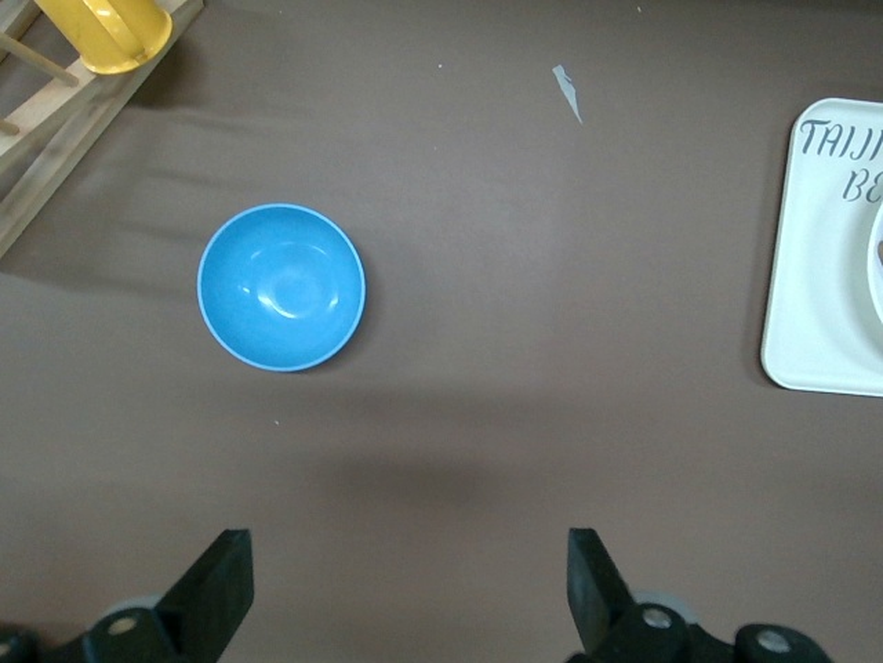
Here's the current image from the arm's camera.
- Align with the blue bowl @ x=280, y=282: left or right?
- Left
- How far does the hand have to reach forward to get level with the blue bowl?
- 0.308 m
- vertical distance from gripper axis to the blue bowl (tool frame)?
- Up: 0.083 m
